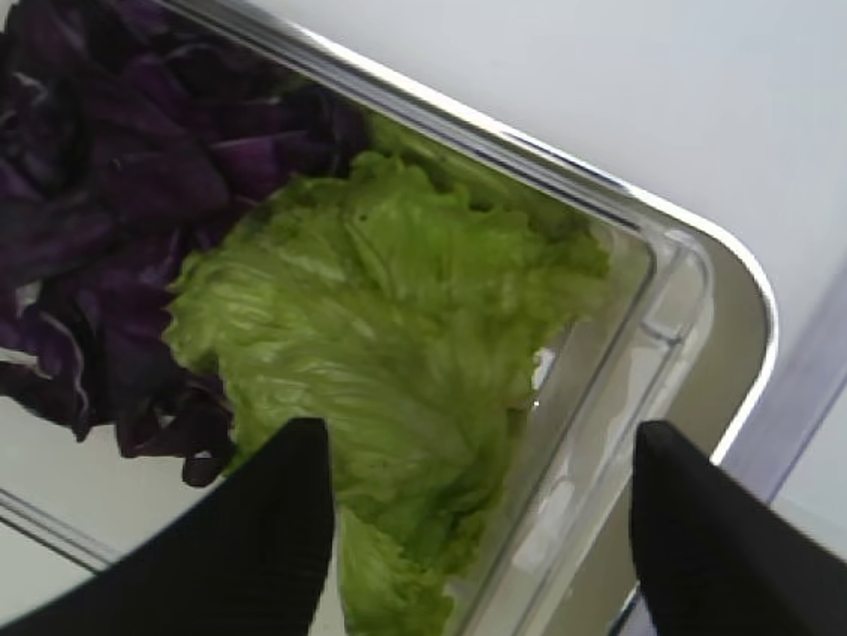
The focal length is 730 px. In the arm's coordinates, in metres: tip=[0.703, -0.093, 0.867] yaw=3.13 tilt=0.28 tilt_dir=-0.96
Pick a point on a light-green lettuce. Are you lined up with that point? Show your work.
Light-green lettuce: at (391, 344)
Going straight down, the gripper lands at: (515, 348)
Offset right in the image ≈ -0.029 m
Offset up in the image ≈ 0.001 m
Image right, in the arm's axes = (cos(yaw), sin(yaw)) = (cos(3.13), sin(3.13)) = (-1.000, 0.012)
Image up, in the arm's axes = (-sin(yaw), cos(yaw)) = (-0.012, -1.000)
Move = offset right * image right + offset up * image up = -0.029 * (-1.000, 0.012) + 0.001 * (-0.012, -1.000) = (0.029, -0.001) m
Target = tip + move = (0.703, -0.093) + (0.029, -0.001) = (0.732, -0.094) m
Distance to move = sqrt(0.029^2 + (-0.001)^2) = 0.029 m
Lined up (within 0.02 m)? 0.029 >= 0.02, so no
